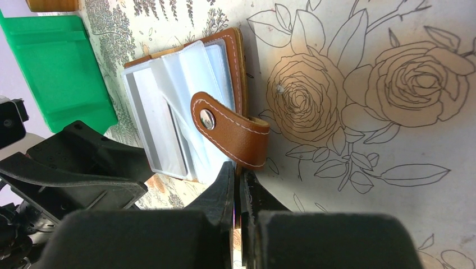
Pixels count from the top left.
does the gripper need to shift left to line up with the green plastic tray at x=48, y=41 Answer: Yep.
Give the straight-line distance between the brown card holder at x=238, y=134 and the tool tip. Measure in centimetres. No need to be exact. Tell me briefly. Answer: The brown card holder is 4 centimeters away.
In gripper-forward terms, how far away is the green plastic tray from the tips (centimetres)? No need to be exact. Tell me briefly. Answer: 19 centimeters or so.
